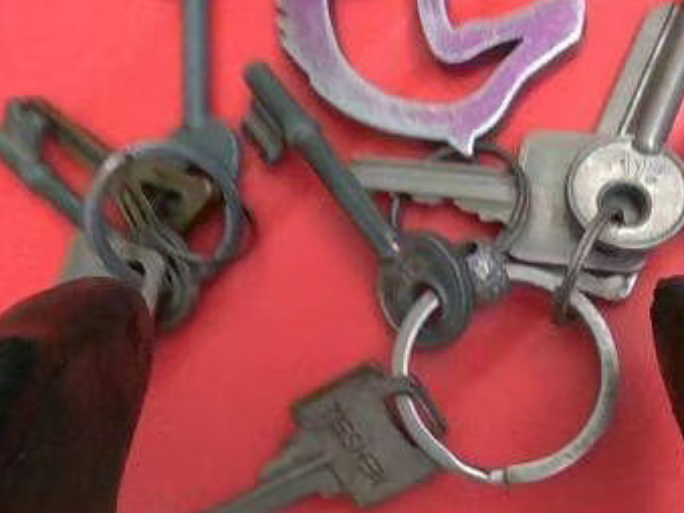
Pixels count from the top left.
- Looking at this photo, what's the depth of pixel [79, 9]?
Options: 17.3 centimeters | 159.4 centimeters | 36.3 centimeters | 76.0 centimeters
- 17.3 centimeters
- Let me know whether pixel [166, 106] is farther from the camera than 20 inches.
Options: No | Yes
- No
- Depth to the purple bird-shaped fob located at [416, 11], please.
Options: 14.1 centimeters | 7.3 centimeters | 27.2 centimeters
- 14.1 centimeters
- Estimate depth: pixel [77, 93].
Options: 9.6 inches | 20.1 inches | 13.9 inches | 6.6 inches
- 6.6 inches
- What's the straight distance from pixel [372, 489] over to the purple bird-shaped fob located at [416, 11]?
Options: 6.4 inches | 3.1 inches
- 3.1 inches
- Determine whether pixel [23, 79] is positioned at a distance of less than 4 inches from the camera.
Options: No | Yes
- No
